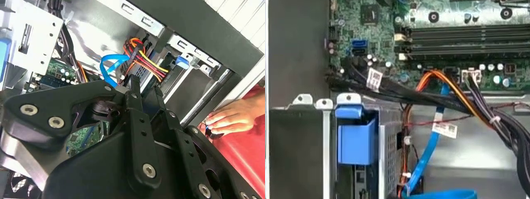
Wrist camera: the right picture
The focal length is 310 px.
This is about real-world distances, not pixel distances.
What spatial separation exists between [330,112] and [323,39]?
0.16 m

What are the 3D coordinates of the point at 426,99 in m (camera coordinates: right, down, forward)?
(0.026, 0.000, 0.287)

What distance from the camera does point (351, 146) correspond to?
21.2 centimetres

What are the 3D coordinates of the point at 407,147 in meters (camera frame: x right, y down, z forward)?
(0.009, 0.045, 0.290)

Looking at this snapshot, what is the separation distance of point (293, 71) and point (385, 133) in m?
0.11

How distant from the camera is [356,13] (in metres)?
0.37

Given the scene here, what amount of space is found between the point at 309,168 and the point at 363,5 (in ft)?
0.63

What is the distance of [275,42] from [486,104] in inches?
7.23

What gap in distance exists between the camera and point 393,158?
0.26m

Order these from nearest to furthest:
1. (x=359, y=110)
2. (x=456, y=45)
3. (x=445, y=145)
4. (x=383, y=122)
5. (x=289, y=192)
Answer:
(x=359, y=110) < (x=383, y=122) < (x=289, y=192) < (x=456, y=45) < (x=445, y=145)

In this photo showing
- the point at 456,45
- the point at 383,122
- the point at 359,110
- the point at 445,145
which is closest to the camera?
the point at 359,110

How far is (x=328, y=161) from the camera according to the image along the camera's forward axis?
0.715ft

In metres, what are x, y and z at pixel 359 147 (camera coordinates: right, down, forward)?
(-0.025, 0.033, 0.211)

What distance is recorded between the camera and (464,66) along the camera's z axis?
332mm

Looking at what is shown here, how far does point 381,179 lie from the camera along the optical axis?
0.719ft

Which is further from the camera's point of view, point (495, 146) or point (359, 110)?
point (495, 146)

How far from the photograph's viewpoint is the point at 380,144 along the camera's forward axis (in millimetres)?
220

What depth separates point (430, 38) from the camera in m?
0.34

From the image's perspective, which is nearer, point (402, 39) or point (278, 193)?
point (278, 193)

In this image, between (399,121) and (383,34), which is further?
(383,34)

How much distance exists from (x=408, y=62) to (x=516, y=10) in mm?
124

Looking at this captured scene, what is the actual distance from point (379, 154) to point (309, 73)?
0.447 feet

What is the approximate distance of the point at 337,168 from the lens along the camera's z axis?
0.717 ft
